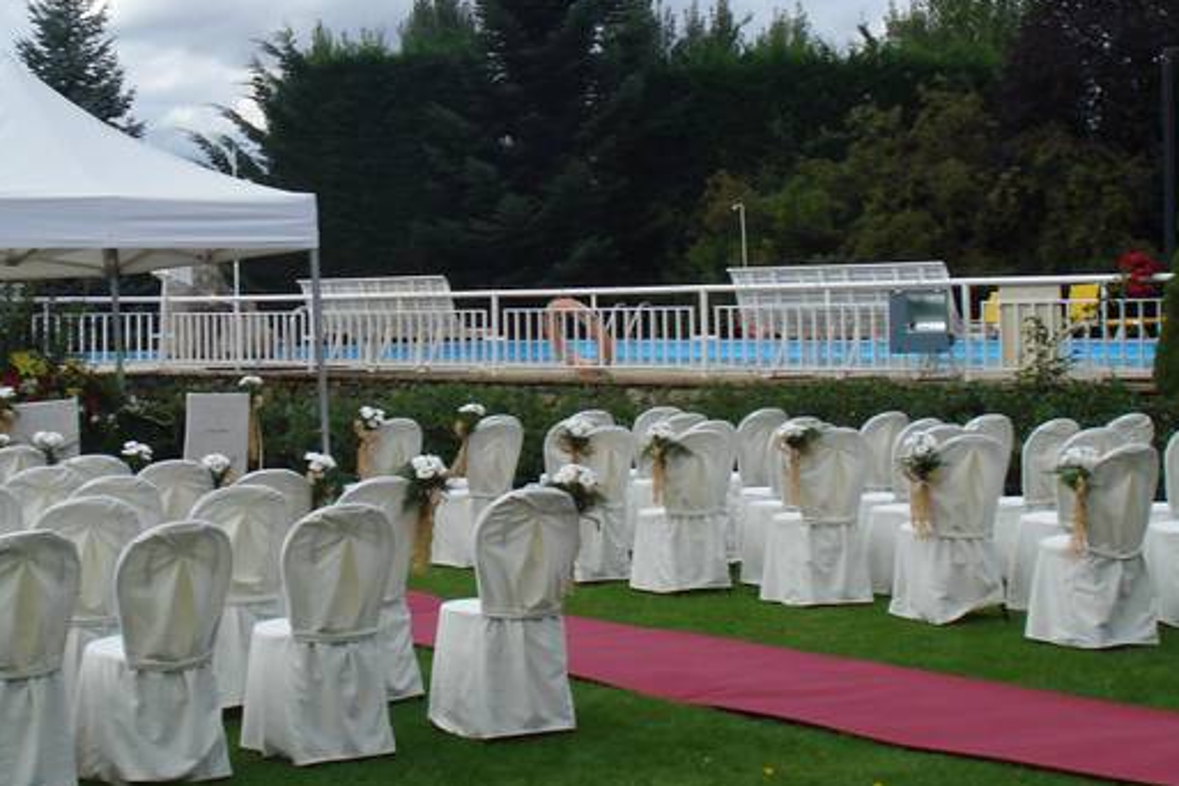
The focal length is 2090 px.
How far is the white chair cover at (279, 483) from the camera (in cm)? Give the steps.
Edges: (250, 471), (314, 508)
Physical span: about 35.6 cm
Span in pixels = sqrt((314 - 250)^2 + (508 - 471)^2) = 74 px
Distance from the camera = focal length * physical span / span in pixels = 2090 * 35.6 / 74 = 1005.5 cm
